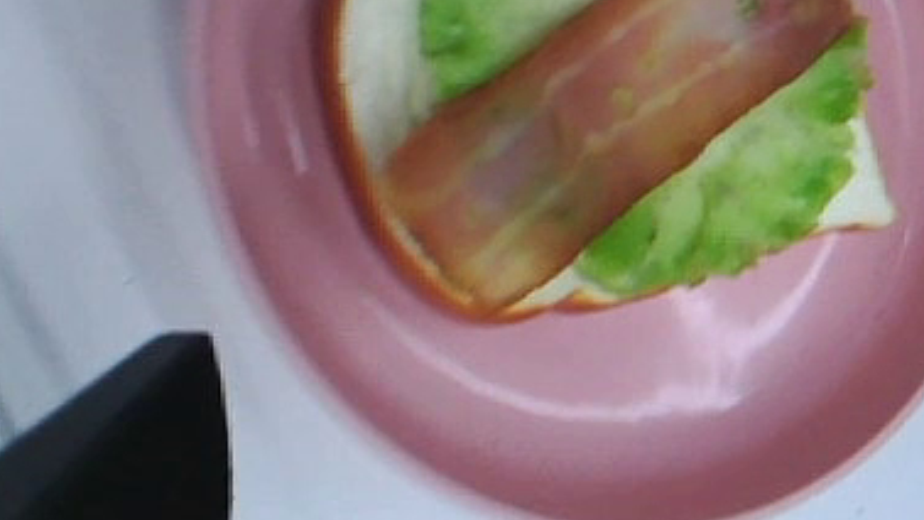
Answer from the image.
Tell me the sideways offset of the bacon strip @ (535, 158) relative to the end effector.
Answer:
1.0 cm to the left
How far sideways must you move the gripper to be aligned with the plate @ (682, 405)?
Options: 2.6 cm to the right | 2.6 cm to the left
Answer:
2.6 cm to the right
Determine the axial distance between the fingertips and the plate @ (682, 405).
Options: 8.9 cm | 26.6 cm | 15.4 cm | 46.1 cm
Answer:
15.4 cm
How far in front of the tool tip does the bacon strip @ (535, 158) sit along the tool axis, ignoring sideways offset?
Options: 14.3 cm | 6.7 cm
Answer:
14.3 cm
